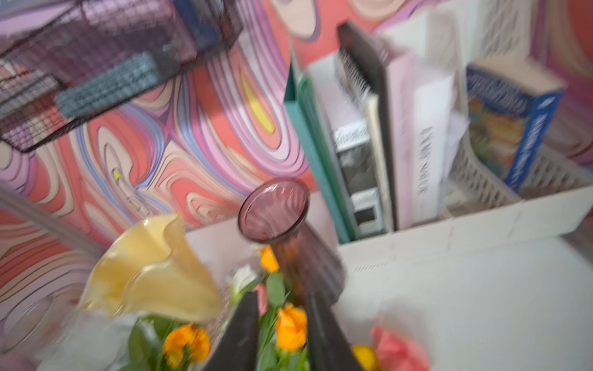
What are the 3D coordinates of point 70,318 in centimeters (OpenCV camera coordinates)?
(-37.3, 21.6, 35.8)

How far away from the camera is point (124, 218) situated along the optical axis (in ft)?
2.21

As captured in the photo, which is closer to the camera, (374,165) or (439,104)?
(439,104)

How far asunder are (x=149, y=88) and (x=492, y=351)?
52.2cm

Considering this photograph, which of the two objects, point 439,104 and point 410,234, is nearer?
point 439,104

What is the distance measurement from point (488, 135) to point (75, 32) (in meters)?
0.55

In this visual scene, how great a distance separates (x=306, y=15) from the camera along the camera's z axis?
0.37 metres

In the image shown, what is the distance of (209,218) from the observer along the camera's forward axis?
677mm

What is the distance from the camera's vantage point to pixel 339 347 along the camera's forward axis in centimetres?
6.2

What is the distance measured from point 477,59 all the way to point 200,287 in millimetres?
563

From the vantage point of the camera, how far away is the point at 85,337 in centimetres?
37.0

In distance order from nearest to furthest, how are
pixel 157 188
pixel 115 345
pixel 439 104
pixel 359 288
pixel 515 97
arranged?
1. pixel 439 104
2. pixel 515 97
3. pixel 359 288
4. pixel 115 345
5. pixel 157 188

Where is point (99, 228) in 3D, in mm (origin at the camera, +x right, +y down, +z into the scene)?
(-633, 138, 700)

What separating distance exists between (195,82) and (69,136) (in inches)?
14.23

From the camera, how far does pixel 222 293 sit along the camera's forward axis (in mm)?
421

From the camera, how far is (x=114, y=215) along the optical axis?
26.15 inches

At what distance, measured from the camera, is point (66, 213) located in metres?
0.66

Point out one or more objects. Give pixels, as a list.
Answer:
- purple vase (288, 237)
